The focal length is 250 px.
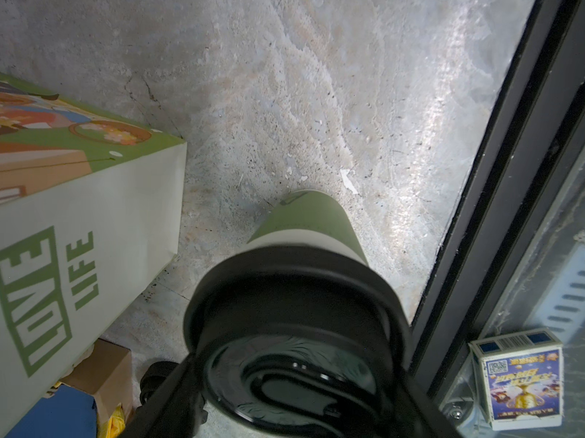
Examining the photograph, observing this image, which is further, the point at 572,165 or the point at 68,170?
the point at 572,165

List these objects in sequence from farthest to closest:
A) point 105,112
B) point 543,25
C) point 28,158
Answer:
1. point 105,112
2. point 543,25
3. point 28,158

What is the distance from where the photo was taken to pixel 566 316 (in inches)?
8.34

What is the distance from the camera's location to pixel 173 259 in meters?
0.249

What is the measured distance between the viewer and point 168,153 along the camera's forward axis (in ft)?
0.578

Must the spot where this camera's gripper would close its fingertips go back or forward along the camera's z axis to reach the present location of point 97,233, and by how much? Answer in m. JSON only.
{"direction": "forward", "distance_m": 0.039}

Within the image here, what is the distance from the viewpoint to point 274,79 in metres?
0.176

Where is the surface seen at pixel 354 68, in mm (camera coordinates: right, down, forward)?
(41, -94, 167)

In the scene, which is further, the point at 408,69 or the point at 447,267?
the point at 447,267

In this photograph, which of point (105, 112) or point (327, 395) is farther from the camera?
point (105, 112)

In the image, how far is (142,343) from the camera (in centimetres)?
30.8

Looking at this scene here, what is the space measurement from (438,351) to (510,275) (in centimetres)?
9.8

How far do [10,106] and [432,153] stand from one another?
0.283 meters

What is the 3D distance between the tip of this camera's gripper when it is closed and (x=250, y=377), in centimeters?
1.8

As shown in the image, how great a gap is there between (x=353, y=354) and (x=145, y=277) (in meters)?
0.186

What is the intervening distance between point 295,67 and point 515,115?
148 mm

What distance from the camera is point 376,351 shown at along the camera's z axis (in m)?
0.069

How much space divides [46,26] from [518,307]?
42.8 cm

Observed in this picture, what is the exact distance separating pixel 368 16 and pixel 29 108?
0.226m

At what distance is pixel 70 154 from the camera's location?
0.124m

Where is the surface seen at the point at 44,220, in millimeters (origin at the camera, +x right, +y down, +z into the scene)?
(-104, 0, 100)

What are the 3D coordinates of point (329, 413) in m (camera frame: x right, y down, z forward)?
(0.013, 0.064, 0.085)

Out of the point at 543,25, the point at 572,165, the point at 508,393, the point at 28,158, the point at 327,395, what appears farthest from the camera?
the point at 508,393

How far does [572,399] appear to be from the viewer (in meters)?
0.243

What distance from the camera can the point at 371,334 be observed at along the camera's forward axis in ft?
0.236

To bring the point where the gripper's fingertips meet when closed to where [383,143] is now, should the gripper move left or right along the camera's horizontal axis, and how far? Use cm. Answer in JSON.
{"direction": "right", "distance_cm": 6.9}

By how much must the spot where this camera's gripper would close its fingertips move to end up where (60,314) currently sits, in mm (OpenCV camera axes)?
(-118, -7, 31)
